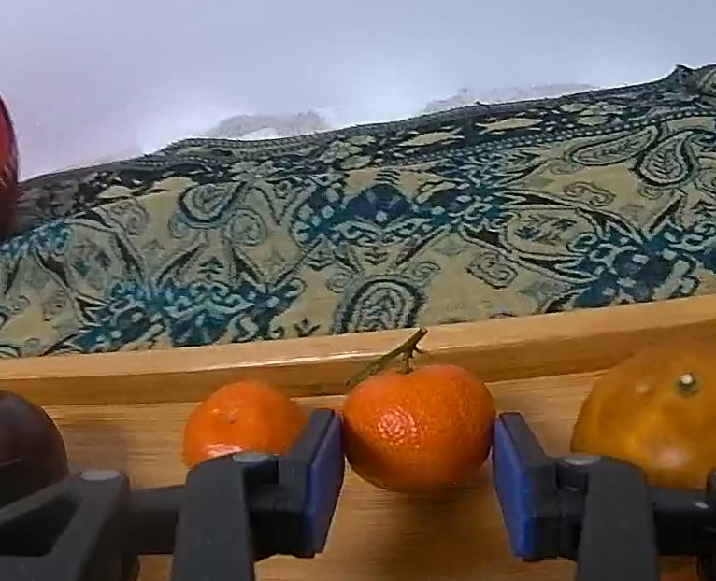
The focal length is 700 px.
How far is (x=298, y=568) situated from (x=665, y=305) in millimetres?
132

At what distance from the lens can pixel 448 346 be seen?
21.0 centimetres

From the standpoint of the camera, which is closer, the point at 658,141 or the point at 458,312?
the point at 458,312

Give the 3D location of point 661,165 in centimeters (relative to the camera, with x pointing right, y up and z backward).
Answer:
(14.7, 6.0, -31.3)

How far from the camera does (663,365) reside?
0.14m

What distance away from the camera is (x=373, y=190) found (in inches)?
13.33

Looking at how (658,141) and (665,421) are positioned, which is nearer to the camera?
(665,421)

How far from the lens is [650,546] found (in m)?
0.07

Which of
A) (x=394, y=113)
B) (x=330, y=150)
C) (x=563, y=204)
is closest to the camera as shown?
(x=563, y=204)

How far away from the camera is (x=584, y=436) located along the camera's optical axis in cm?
14.8

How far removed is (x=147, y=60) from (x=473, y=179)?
0.32m

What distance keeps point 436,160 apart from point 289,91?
196 millimetres

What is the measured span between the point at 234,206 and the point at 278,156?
122mm

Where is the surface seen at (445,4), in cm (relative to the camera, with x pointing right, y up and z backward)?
(6.0, 20.4, -46.5)

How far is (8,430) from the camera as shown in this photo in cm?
19.0

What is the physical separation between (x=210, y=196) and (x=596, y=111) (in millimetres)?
230

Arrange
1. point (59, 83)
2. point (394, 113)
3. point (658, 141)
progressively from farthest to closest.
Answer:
point (59, 83) > point (394, 113) > point (658, 141)

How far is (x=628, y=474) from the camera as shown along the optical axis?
92 mm

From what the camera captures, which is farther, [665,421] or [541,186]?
[541,186]

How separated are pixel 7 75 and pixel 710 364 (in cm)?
61.5

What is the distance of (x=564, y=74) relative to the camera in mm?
479

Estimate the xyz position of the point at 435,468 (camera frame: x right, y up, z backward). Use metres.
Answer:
(0.015, -0.036, -0.137)

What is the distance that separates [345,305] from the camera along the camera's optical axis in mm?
279
